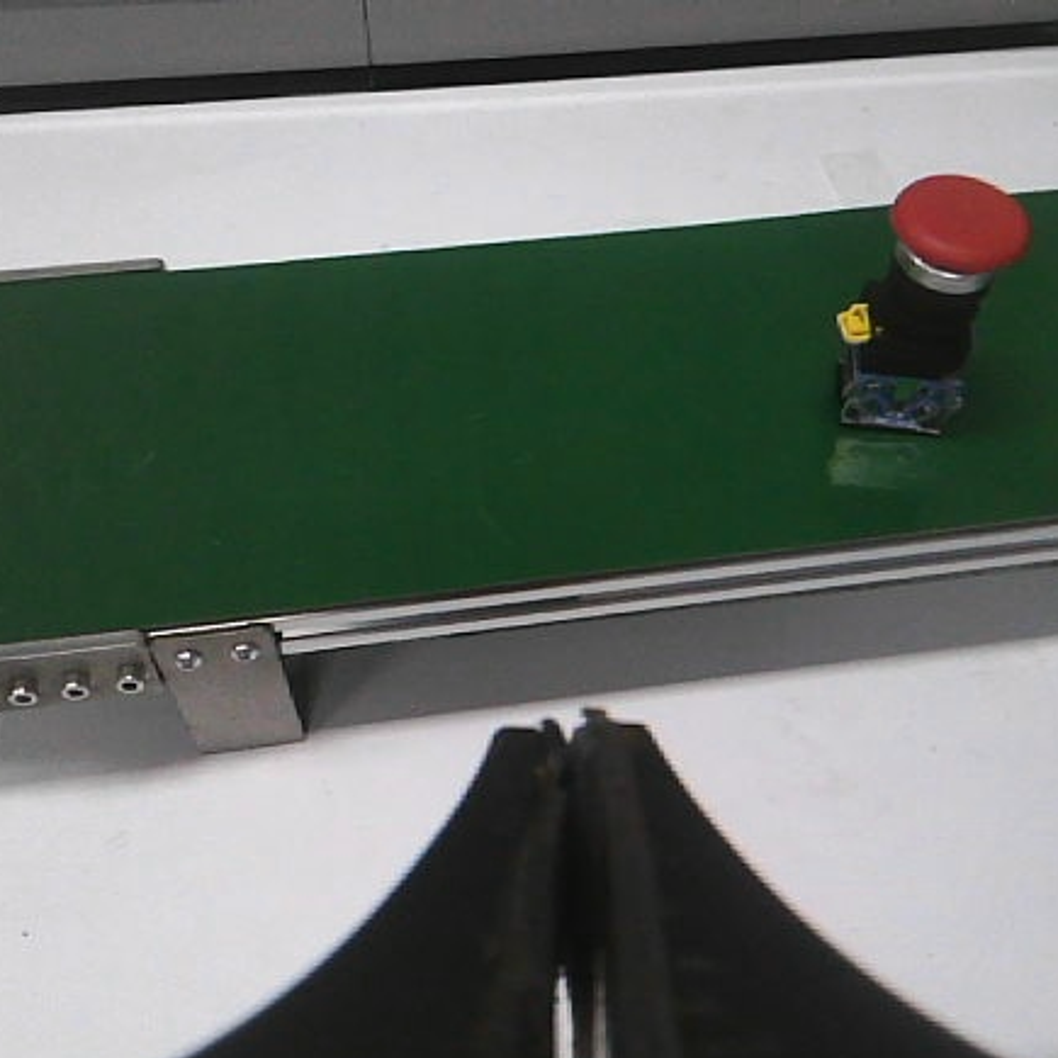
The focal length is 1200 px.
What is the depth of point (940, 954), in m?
0.36
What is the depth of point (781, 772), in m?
0.39
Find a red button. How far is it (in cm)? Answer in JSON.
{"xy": [969, 229], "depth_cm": 34.5}
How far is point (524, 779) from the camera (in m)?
0.10
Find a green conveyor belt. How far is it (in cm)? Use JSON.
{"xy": [229, 443], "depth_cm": 37.6}
